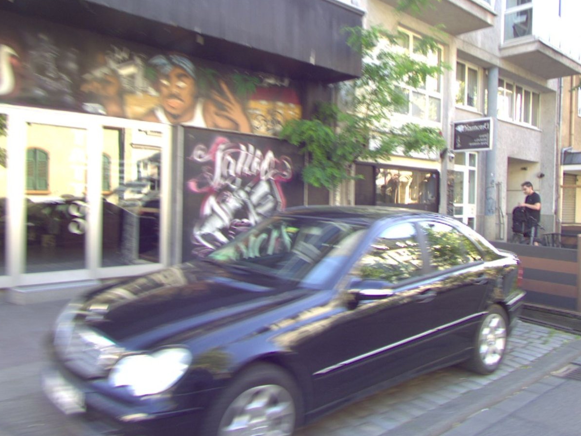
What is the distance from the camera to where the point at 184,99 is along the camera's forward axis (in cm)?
756

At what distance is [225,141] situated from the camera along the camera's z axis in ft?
25.9

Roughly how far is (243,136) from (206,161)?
0.85 meters

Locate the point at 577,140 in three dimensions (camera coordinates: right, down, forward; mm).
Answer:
(11070, -2900, 19191)

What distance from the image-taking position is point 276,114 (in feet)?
29.1

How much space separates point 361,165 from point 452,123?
3766 mm

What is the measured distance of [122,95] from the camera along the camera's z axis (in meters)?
6.84

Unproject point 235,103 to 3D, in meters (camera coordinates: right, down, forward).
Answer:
(-0.95, -1.89, 8.22)

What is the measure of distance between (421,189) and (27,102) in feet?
34.1

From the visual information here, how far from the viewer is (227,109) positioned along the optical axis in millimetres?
8059

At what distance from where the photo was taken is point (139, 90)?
7051mm

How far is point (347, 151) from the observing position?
9.13m

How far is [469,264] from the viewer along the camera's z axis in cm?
413

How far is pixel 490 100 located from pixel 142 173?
11.7m

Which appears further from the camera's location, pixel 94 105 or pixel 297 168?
pixel 297 168

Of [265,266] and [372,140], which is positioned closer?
[265,266]

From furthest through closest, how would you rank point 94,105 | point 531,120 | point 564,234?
1. point 531,120
2. point 564,234
3. point 94,105

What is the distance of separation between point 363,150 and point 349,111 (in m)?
0.99

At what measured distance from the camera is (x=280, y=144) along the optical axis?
8.65 meters

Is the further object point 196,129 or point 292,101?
point 292,101

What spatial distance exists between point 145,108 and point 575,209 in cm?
1956

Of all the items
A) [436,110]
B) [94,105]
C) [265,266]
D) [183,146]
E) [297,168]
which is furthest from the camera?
[436,110]

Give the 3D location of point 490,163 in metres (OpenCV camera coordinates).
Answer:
(6.06, -1.61, 14.98)
